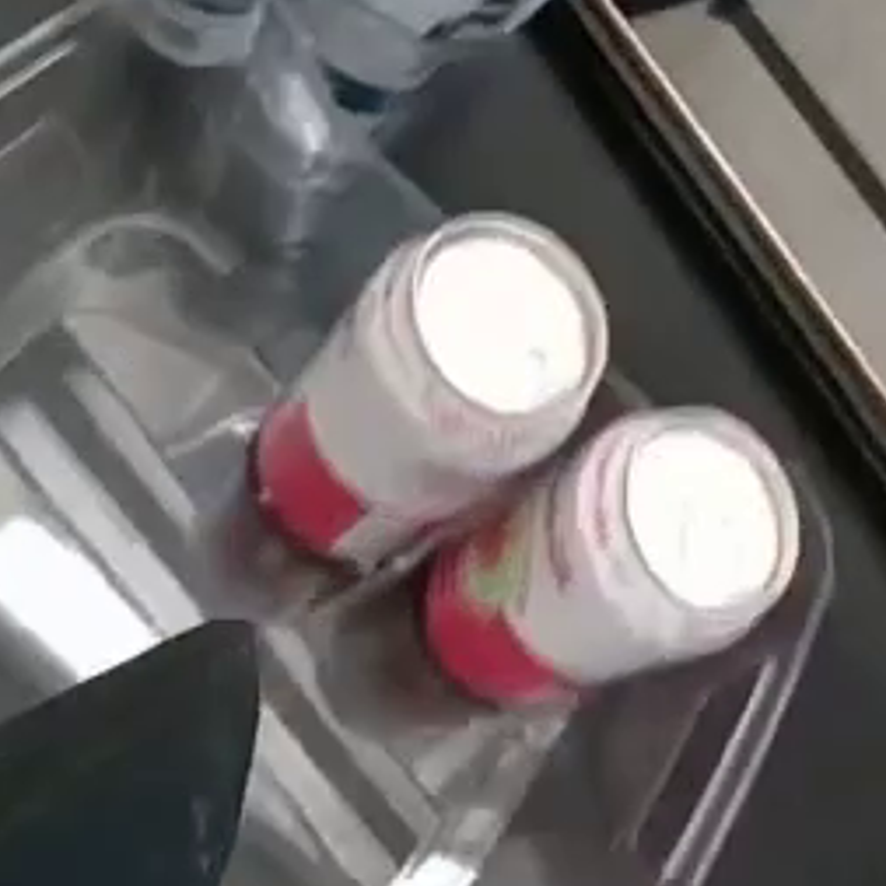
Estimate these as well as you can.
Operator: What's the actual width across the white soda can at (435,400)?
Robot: About 2.4 in across.
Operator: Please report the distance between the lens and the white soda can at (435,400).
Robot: That's 11.0 in.
